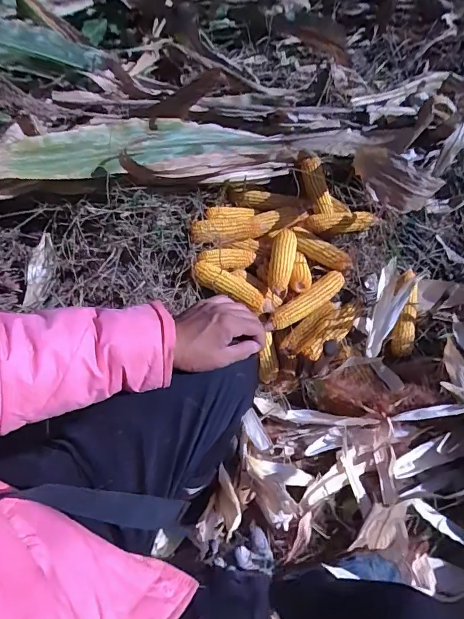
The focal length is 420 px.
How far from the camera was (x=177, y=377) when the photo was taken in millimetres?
456

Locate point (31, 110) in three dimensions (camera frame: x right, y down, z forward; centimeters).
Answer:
(-42.8, -42.5, 90.5)

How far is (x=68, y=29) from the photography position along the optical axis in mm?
1066

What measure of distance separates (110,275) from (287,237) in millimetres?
399

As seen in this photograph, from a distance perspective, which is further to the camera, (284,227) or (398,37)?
(398,37)

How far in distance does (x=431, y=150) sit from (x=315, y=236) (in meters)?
0.463

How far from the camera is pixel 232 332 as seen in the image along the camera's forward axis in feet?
1.461

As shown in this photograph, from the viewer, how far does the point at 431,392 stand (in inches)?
32.20

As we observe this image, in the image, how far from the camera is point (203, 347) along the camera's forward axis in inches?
17.39

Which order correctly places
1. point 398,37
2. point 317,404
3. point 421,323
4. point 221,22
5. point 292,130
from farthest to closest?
point 398,37 → point 221,22 → point 292,130 → point 421,323 → point 317,404

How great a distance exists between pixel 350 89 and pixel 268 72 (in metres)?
0.265

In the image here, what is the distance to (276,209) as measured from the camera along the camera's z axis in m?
1.040

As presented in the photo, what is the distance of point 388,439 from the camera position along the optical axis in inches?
30.83

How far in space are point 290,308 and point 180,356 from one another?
0.531 m

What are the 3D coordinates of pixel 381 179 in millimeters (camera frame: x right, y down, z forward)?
(311, -270, 882)

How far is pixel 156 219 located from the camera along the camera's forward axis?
96.7cm

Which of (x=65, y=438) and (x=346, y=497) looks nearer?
(x=65, y=438)

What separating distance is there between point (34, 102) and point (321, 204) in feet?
2.247

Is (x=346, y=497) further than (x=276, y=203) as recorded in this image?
No

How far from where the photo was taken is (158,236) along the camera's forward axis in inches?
36.76

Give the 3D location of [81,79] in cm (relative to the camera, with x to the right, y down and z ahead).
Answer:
(-37.8, -58.0, 106.8)

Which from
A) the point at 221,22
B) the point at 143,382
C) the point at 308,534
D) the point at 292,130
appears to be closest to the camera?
the point at 143,382

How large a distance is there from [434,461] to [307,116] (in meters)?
0.885
